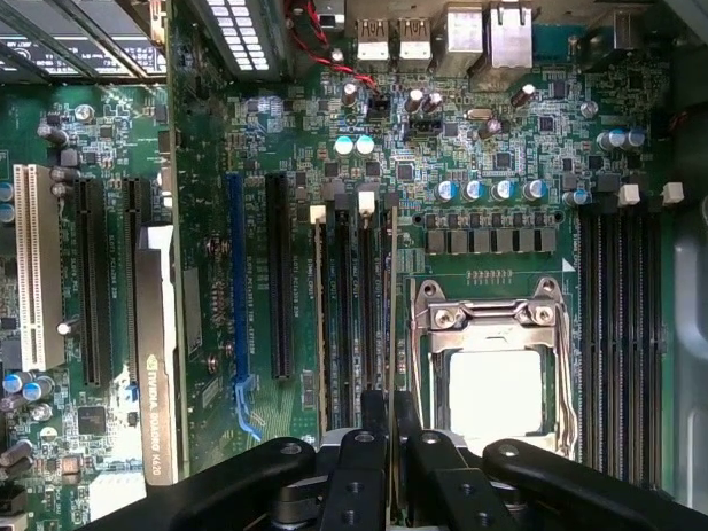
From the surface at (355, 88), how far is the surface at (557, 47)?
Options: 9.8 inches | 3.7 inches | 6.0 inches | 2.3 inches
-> 3.7 inches
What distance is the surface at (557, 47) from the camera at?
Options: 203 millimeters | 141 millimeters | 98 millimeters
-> 203 millimeters
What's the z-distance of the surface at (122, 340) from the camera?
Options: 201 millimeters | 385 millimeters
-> 201 millimeters
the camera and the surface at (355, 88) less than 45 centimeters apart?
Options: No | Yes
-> Yes
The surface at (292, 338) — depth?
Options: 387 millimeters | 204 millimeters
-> 204 millimeters
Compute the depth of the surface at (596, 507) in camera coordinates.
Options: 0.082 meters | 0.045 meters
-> 0.082 meters
